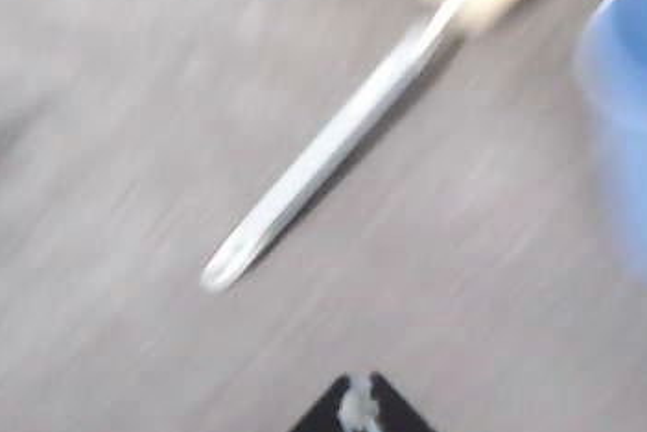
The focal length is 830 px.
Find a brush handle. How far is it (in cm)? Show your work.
Location: (426, 39)
Opposite edges: (206, 287), (458, 3)
Size in the image = √((458 - 206)² + (287 - 3)²) = 380 px
Real size ≈ 20.7 cm
Depth = focal length · real size / size in the image = 830 · 20.7 / 380 = 45.2 cm
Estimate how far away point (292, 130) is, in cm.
46.3
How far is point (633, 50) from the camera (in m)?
0.317
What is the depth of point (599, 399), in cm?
32.7
